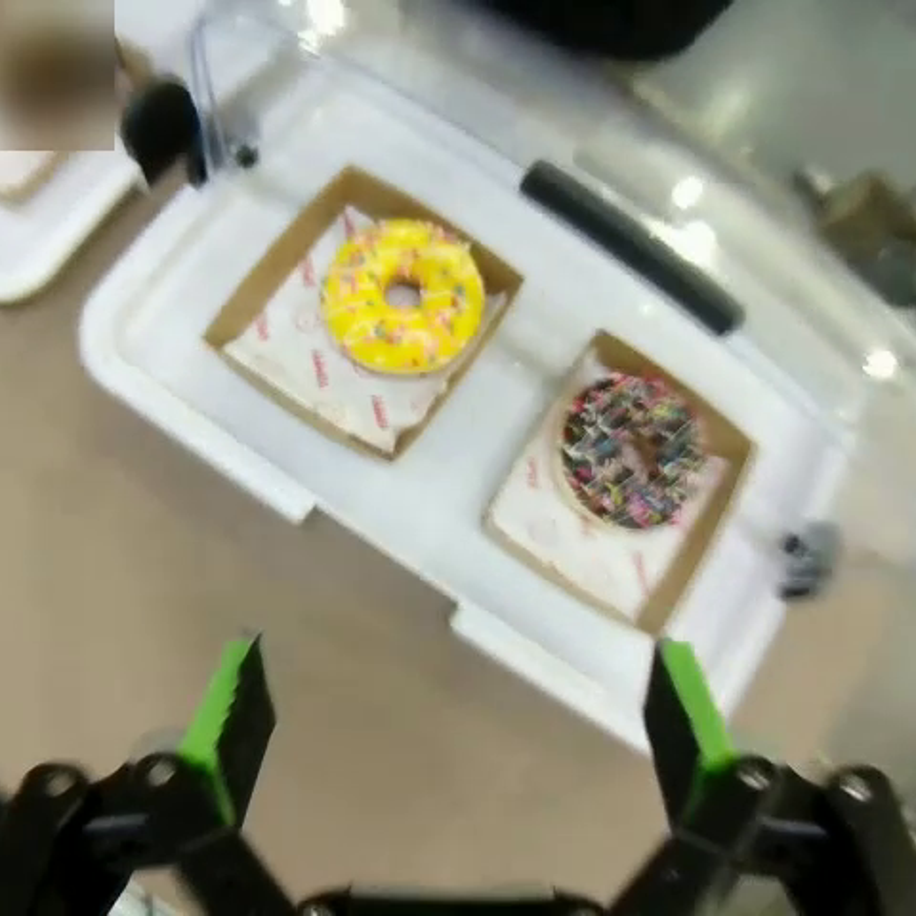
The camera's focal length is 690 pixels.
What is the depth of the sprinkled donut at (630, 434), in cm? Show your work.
Actual size ≈ 8.6 cm
Opposite edges: (621, 524), (641, 379)
Size in the image = √((641 − 621)² + (524 − 379)²) = 146 px
Depth = focal length × actual size / size in the image = 690 × 8.6 / 146 = 40.6 cm
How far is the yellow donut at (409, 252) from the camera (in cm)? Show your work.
Actual size ≈ 9.1 cm
Opposite edges: (323, 296), (483, 296)
Size in the image = 483 − 323 = 160 px
Depth = focal length × actual size / size in the image = 690 × 9.1 / 160 = 39.2 cm
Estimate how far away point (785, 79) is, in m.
1.750
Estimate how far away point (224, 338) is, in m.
0.384
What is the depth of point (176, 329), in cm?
39.1
